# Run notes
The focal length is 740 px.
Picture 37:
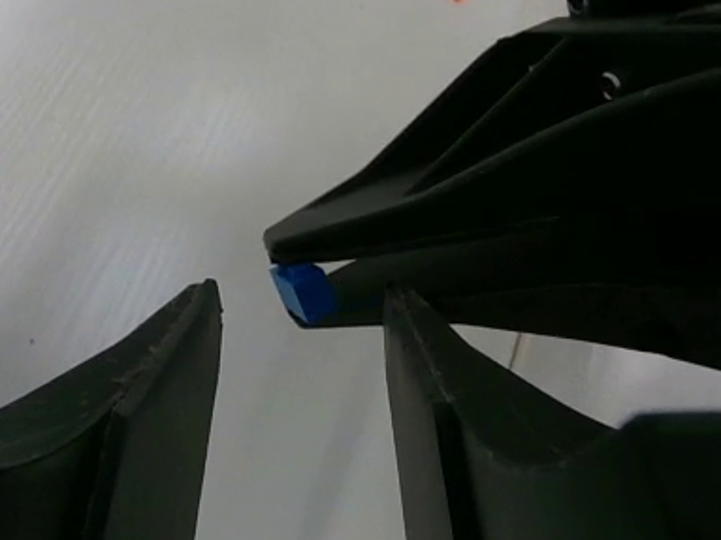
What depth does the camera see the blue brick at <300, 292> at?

roughly 15.9 centimetres

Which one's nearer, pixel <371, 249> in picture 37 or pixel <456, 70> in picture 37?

pixel <371, 249> in picture 37

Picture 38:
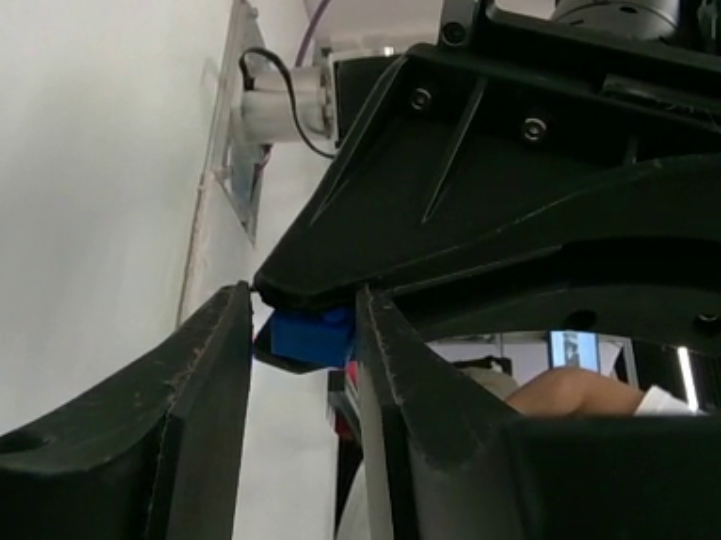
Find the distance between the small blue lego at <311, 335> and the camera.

roughly 14.9 centimetres

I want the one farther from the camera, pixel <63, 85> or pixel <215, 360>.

pixel <63, 85>

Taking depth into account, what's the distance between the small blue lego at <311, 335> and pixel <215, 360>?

roughly 4.5 centimetres

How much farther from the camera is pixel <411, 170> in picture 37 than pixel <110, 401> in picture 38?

8.0 centimetres

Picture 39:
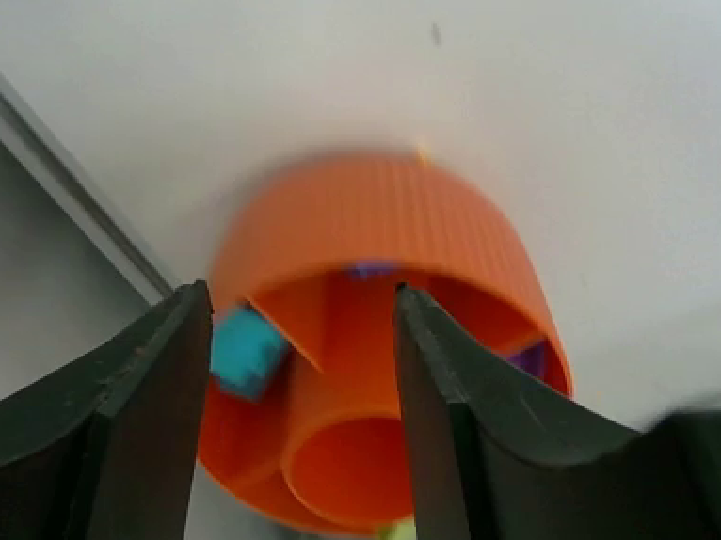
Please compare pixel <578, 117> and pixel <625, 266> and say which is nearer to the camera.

pixel <578, 117>

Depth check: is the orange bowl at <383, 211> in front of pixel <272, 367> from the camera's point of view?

yes

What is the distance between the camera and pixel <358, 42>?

roughly 28.7 centimetres

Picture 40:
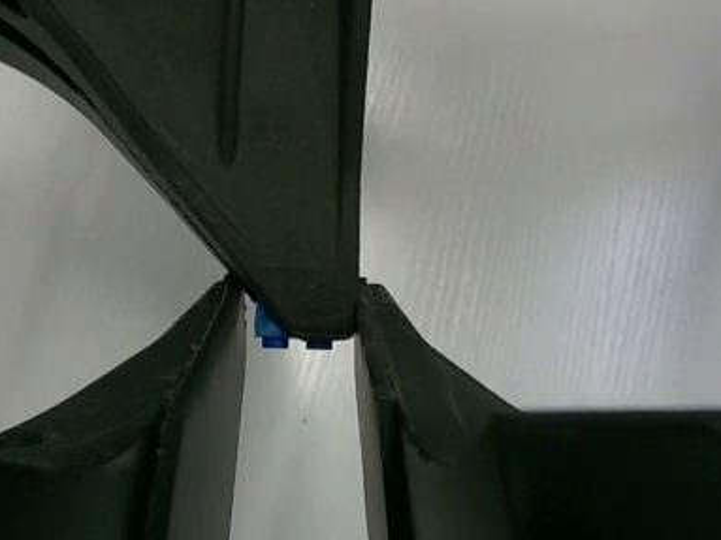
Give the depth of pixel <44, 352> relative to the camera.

roughly 31.7 centimetres

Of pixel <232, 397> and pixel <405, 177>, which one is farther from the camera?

pixel <405, 177>

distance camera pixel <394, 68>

roughly 36.6 centimetres

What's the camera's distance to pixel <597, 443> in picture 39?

roughly 7.2 centimetres

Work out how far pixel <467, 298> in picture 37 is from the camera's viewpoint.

roughly 14.9 centimetres

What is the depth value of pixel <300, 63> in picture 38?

roughly 87.9 centimetres

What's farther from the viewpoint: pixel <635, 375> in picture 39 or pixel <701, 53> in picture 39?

pixel <635, 375> in picture 39

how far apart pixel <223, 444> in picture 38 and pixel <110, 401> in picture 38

roughly 3.0 centimetres

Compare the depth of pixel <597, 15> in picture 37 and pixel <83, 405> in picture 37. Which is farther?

pixel <597, 15> in picture 37

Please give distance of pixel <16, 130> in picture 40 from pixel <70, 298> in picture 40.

roughly 8.5 centimetres

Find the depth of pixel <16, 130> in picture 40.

roughly 33.5 centimetres

